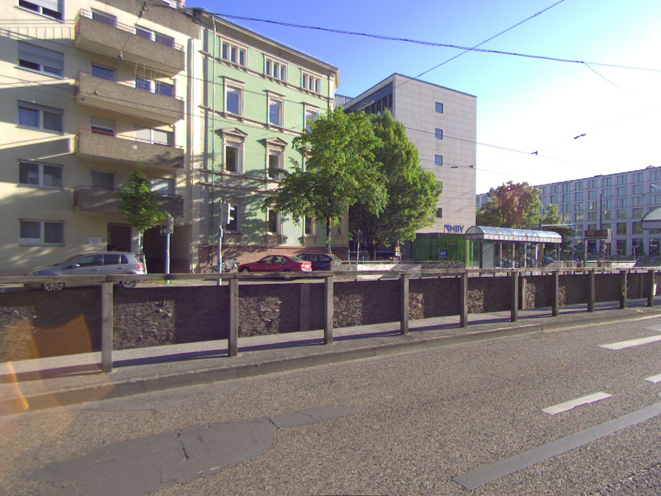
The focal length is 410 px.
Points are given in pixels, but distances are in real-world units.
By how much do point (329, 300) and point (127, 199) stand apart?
17689 millimetres

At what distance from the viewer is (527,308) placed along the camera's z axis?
9.34m

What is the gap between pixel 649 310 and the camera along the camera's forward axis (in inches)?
388

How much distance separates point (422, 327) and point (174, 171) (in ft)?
72.7

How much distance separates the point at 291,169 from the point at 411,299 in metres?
22.4

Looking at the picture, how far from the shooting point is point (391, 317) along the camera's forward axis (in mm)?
6752

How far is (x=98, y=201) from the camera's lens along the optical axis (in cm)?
2141

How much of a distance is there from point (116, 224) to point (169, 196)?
23.7 ft

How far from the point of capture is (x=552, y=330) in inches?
291

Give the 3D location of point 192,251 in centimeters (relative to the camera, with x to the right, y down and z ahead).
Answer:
(-867, 21, 2621)

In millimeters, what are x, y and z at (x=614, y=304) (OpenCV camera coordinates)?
(7382, 1390, 10183)

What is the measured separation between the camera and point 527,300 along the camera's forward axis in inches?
333

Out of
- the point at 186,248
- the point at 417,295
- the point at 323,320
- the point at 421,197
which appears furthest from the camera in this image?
the point at 421,197

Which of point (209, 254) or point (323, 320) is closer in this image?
point (323, 320)

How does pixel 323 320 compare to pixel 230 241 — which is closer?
pixel 323 320

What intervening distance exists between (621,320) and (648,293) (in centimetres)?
607

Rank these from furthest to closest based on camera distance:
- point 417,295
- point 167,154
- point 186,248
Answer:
point 186,248 → point 167,154 → point 417,295

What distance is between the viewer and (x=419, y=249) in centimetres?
5188

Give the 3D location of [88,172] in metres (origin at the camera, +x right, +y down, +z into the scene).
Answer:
(-13.03, -3.90, 22.67)

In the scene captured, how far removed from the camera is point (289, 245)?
31082 millimetres

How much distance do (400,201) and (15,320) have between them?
3310 centimetres

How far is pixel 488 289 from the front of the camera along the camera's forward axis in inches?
312

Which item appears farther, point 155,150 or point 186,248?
point 186,248
